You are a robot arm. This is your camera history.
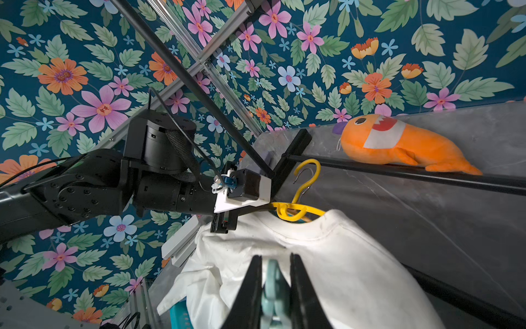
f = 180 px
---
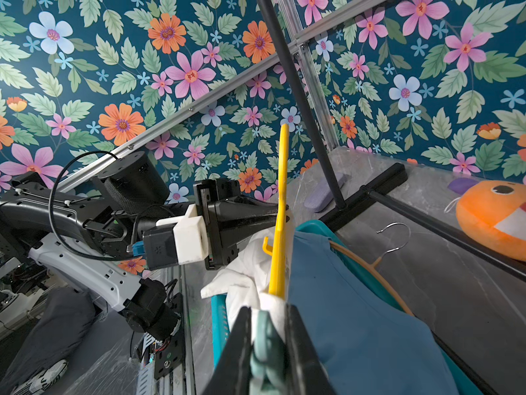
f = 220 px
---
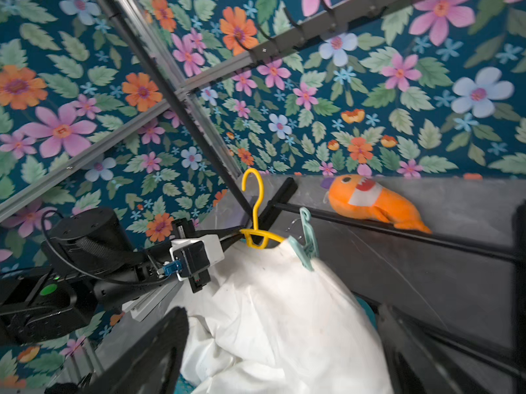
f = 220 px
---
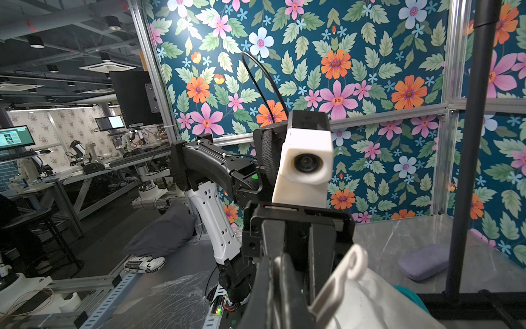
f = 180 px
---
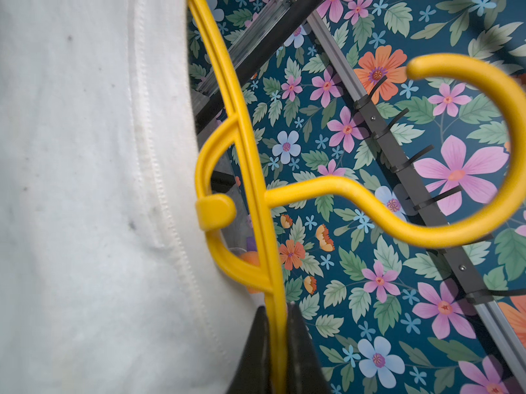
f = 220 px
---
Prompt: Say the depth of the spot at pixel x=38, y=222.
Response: 3.1 inches.

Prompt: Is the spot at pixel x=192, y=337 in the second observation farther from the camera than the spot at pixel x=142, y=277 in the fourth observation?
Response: No.

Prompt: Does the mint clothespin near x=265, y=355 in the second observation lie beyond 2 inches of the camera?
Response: Yes.

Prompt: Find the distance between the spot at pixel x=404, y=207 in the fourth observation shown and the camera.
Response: 31.5 inches.

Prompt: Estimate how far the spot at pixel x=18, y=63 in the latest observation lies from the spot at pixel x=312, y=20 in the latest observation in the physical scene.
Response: 25.4 inches.

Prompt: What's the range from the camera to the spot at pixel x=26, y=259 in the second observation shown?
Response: 16.0 inches.

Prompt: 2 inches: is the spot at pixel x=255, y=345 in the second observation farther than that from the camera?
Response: Yes.

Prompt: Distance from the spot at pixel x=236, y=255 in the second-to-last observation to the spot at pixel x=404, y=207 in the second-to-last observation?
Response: 28.9 inches.

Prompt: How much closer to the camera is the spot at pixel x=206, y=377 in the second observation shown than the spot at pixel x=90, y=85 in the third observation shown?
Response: 8.6 inches.

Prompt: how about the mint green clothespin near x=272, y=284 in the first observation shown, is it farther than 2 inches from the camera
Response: Yes.

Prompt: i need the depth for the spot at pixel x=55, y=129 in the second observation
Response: 23.1 inches.

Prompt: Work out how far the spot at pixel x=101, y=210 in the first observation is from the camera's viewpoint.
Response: 8.5 inches.

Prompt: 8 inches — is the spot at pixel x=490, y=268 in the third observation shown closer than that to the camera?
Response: No.

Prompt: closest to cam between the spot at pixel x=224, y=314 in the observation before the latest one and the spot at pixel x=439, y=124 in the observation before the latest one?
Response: The spot at pixel x=224, y=314 in the observation before the latest one.

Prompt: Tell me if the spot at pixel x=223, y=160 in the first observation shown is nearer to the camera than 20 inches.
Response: No.

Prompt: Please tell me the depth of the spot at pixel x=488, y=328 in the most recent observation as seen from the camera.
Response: 12.5 inches.

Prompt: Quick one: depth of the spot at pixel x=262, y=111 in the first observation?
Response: 33.0 inches.

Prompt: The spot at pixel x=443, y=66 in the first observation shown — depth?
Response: 14.4 inches.

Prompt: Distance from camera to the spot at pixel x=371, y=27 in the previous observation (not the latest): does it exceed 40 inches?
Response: No.

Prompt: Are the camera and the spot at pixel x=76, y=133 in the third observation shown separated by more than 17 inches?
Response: Yes.

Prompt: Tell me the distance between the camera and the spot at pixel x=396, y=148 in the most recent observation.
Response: 16.0 inches.

